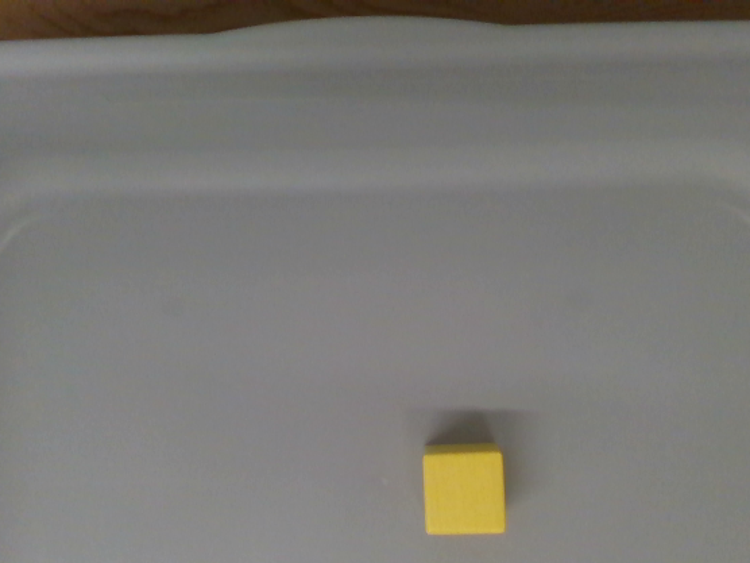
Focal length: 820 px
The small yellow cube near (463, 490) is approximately 5 cm in width.
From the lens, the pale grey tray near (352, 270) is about 50 cm away.
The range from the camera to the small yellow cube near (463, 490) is 45 cm.
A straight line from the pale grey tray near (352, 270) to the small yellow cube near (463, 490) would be 15 cm long.
